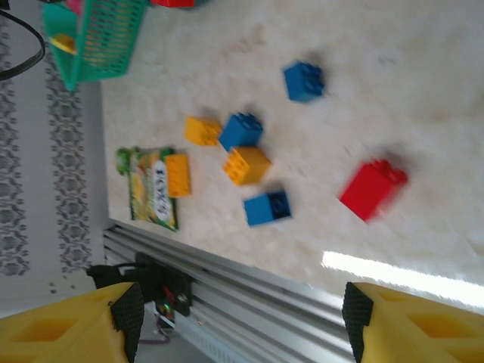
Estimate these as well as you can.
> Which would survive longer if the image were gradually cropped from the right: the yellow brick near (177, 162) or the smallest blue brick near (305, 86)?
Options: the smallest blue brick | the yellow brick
the yellow brick
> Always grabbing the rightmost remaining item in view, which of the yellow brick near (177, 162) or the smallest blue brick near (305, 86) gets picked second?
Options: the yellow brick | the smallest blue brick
the yellow brick
